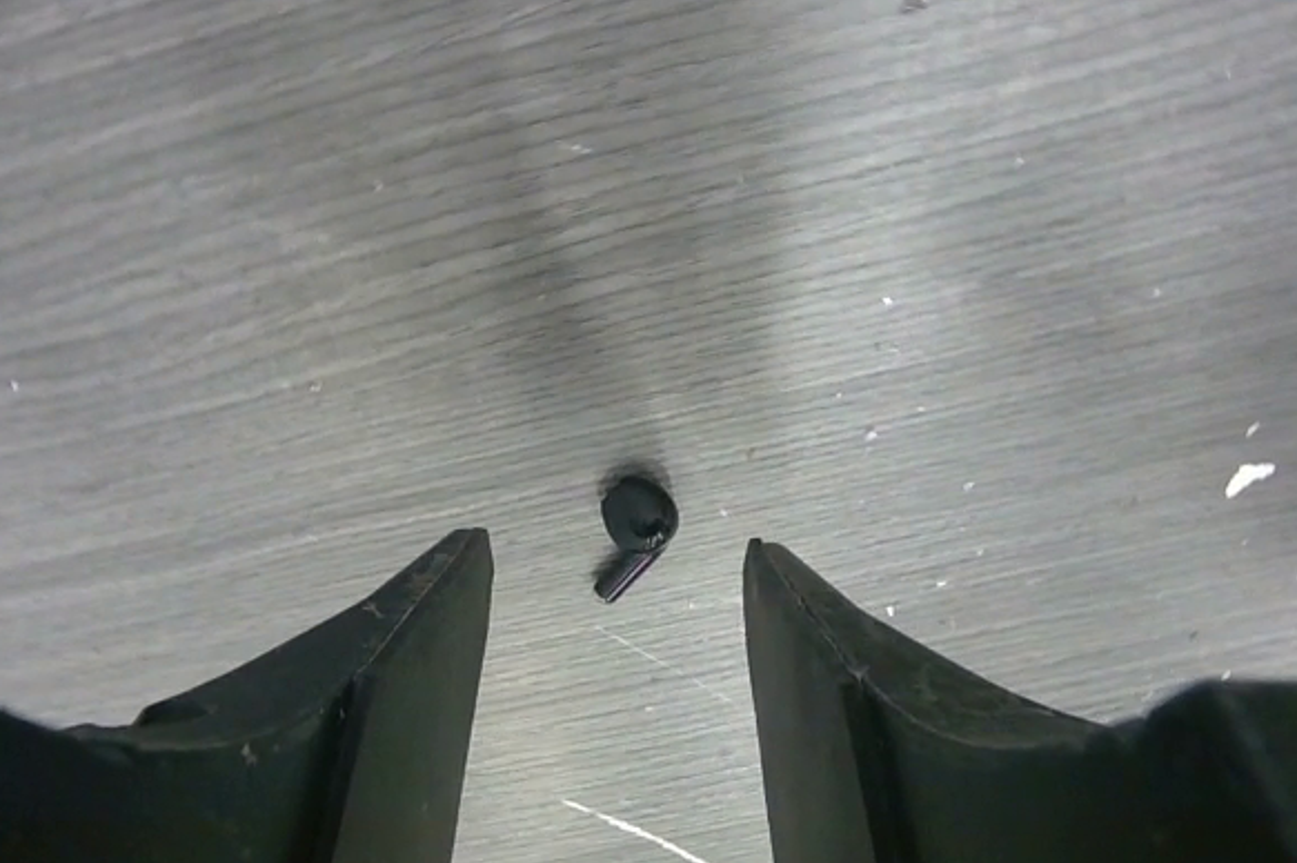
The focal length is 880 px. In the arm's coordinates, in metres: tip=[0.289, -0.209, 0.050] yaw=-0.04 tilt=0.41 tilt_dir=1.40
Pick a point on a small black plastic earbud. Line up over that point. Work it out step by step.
Small black plastic earbud: pixel (637, 508)
Going straight down, the gripper lands at: (605, 453)
Error right in the picture ≈ 0.006 m
Error up in the picture ≈ -0.011 m
Picture right, in the arm's axes = (cos(yaw), sin(yaw)) = (cos(-0.04), sin(-0.04)) = (0.999, -0.040)
Picture up, in the arm's axes = (-sin(yaw), cos(yaw)) = (0.040, 0.999)
Move = error right · picture right + error up · picture up = 0.006 · (0.999, -0.040) + (-0.011) · (0.040, 0.999) = (0.006, -0.011) m
Target = tip + move = (0.289, -0.209) + (0.006, -0.011) = (0.295, -0.220) m
Length of the move = √(0.006² + (-0.011)²) = 0.013 m
Already lined up (within 0.02 m)? 0.013 < 0.02, so yes
